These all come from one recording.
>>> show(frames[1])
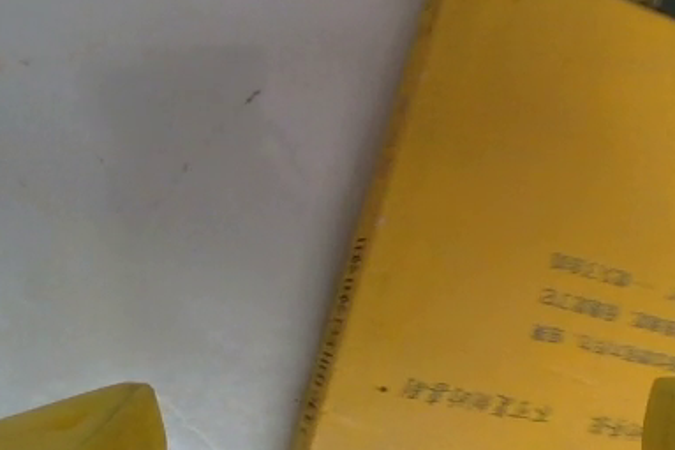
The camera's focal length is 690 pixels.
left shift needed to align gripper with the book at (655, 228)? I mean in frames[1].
Nope
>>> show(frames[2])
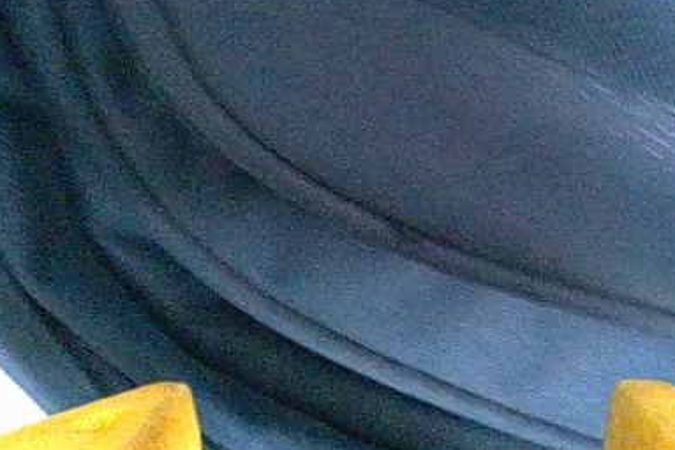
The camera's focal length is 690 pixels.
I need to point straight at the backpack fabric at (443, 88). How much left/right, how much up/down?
0.6 centimeters right and 3.2 centimeters up
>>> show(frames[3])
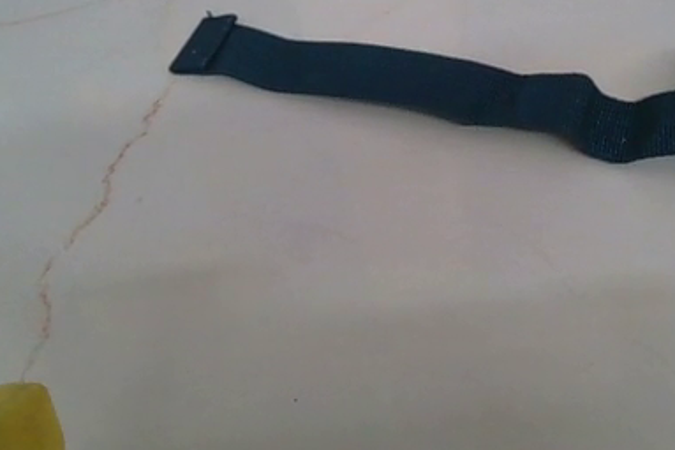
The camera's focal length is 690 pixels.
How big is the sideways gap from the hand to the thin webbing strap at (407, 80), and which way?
0.2 centimeters right
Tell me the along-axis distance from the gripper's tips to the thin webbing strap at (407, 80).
12.8 centimeters
